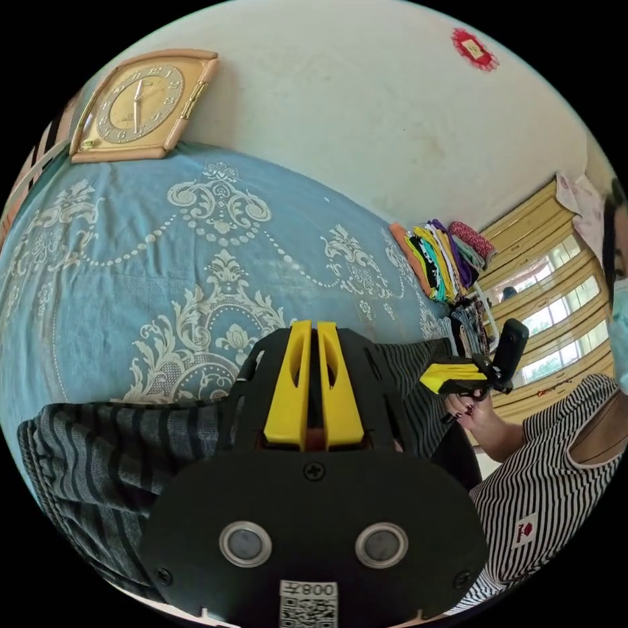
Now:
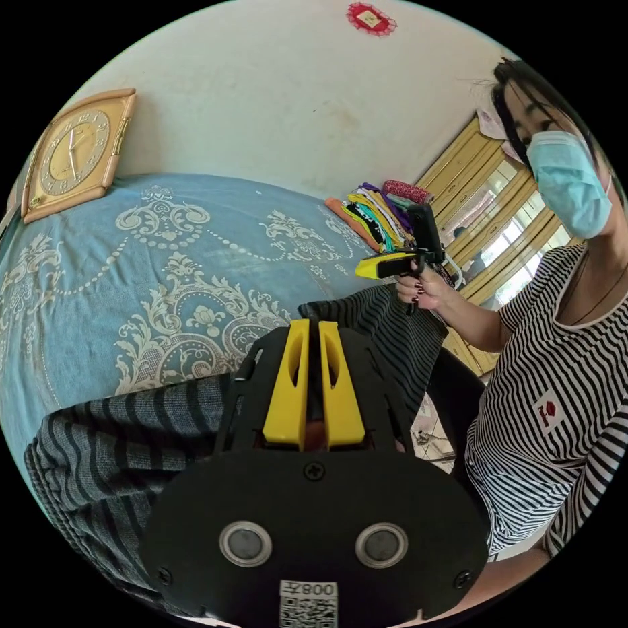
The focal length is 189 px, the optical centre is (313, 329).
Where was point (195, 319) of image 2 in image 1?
[226, 339]
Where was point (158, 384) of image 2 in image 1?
[170, 402]
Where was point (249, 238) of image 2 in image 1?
[306, 253]
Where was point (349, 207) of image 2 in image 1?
[412, 240]
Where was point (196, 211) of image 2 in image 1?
[258, 205]
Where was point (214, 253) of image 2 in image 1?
[265, 262]
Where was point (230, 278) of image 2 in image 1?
[275, 298]
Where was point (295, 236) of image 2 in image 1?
[353, 261]
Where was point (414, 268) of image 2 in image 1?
moved
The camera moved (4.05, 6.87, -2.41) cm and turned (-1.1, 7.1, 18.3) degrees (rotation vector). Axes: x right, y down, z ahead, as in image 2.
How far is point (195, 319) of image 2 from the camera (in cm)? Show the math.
Match in image 1: (226, 339)
Lens distortion: too large to triangulate
Depth ≈ 26.1 cm
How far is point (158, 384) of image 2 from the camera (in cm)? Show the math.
Match in image 1: (170, 402)
Lens distortion: too large to triangulate
Depth ≈ 18.6 cm
